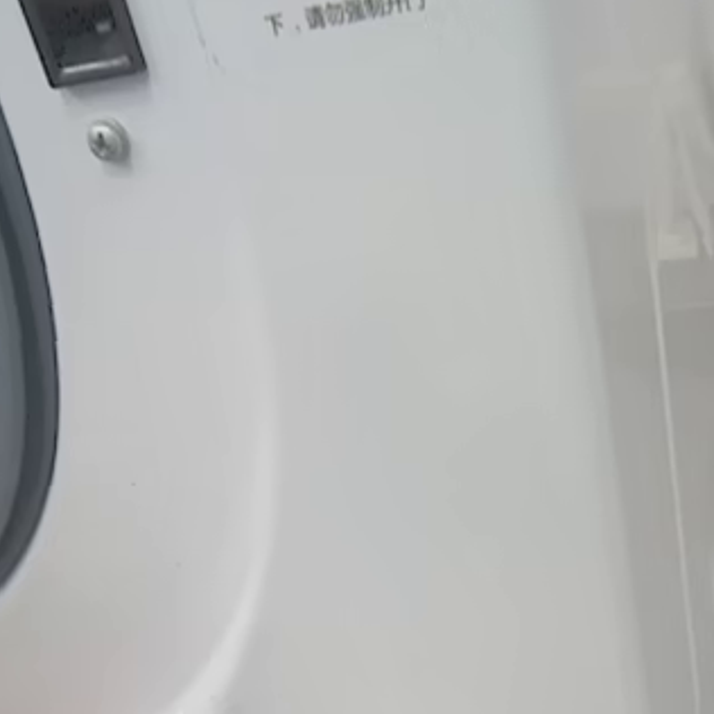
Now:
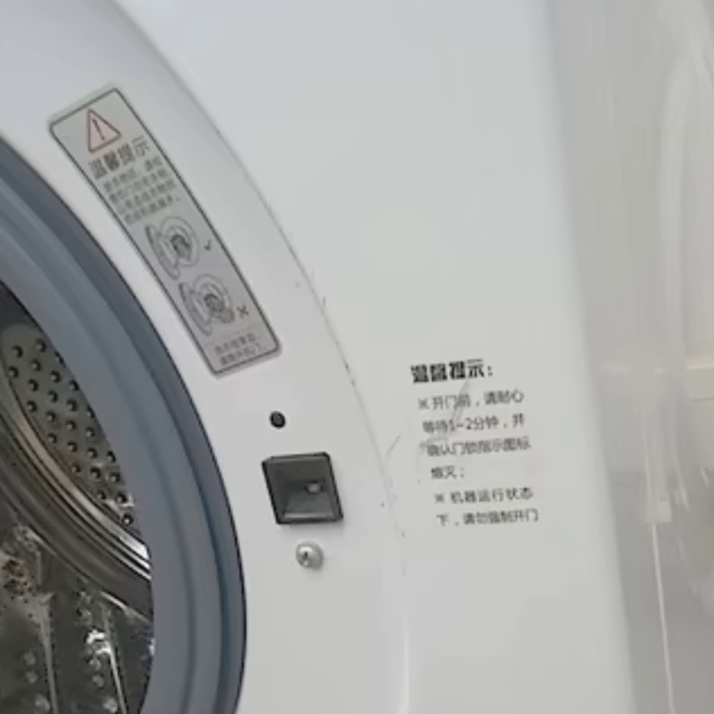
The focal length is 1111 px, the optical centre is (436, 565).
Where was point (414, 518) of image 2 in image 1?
[231, 28]
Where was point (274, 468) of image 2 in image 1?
out of view
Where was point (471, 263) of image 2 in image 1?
out of view
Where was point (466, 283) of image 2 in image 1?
out of view
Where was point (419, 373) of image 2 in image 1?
out of view
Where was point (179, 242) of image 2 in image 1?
out of view
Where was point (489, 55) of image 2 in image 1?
out of view
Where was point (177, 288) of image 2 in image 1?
out of view
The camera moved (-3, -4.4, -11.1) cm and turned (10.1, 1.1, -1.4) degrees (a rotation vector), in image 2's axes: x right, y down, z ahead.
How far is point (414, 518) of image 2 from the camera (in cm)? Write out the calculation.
Same point in image 1: (231, 28)
Lens distortion: small
Corrected for the turn = (231, 28) rotated by (-10.1, -1.1, 1.4) degrees = (233, 247)
Shift in y = 247 − 518 = -271 px
Pixels from centre = 247 − 565 = -318 px
Depth = (focal length × move down − pixels from centre × move ahead) / shift = (1111 × (-4.4) − (-318) × (-11.1)) / (-271) = (-4888.4 − 3529.8) / (-271) = -8418.2 / (-271) = 31.1 cm
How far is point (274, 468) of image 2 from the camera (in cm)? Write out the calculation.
Same point in image 1: out of view, so can't triangulate
Depth ≈ 33.4 cm
